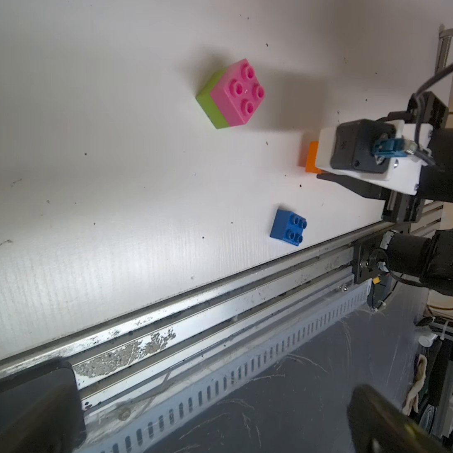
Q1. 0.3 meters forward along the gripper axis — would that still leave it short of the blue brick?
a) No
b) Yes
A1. a

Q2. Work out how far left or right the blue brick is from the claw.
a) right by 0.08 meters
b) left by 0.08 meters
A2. a

